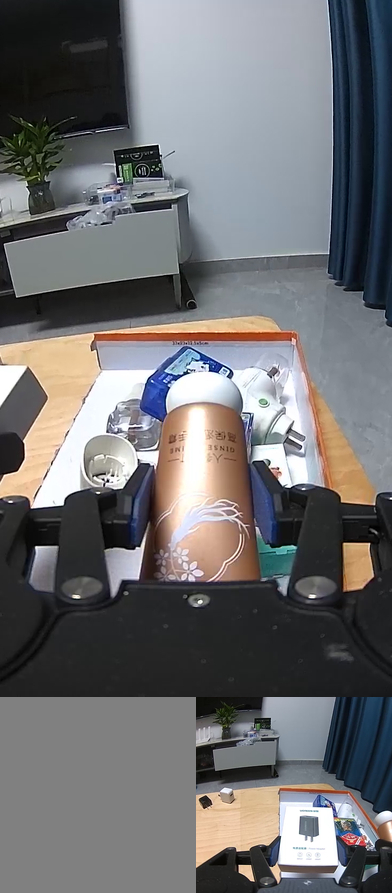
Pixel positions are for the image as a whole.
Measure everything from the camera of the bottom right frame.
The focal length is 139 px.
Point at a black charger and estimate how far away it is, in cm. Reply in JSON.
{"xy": [204, 802], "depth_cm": 35.2}
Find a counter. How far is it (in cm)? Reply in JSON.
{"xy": [215, 829], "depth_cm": 30.4}
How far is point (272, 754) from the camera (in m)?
1.238
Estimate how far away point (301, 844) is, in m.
0.133
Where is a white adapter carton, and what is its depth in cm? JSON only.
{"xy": [309, 834], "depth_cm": 14.1}
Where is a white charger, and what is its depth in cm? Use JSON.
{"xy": [227, 795], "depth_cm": 38.2}
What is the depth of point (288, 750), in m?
1.758
